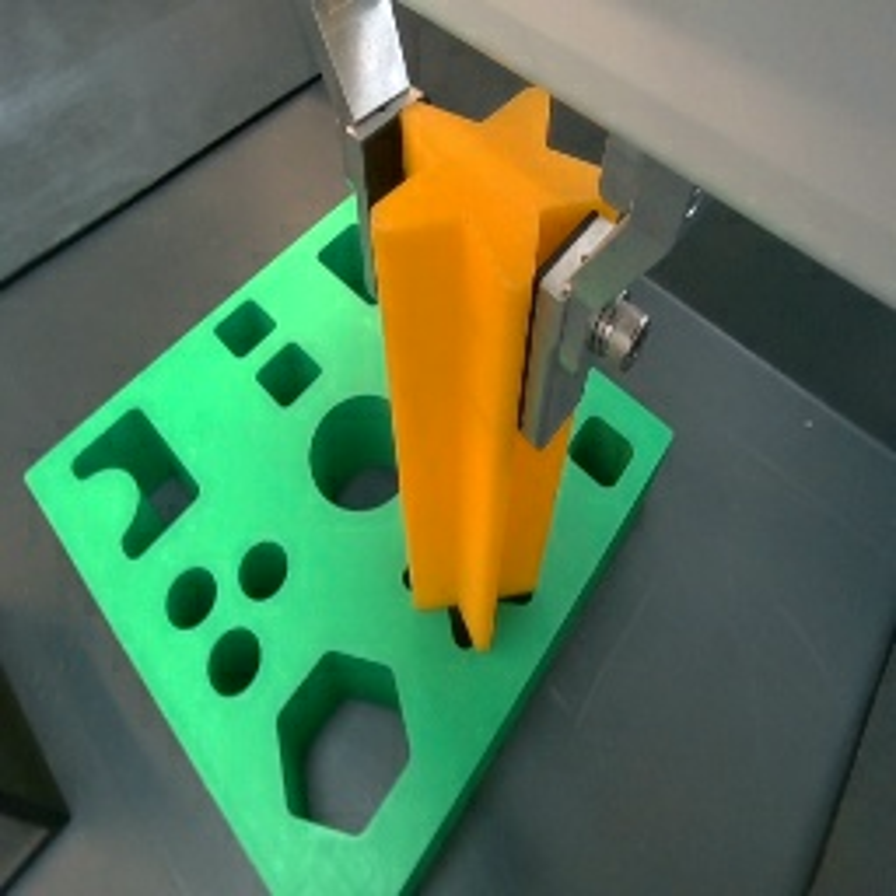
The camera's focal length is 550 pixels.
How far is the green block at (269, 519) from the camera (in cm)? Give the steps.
Actual size ~ 23.7 cm
Edges: (104, 407), (524, 692)
Size in pixels = sqrt((524 - 104)**2 + (692 - 407)**2) = 508 px
Depth = focal length * actual size / size in pixels = 550 * 23.7 / 508 = 25.7 cm
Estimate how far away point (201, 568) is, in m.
0.246
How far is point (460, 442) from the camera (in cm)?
15.8
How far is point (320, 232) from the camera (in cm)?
34.4
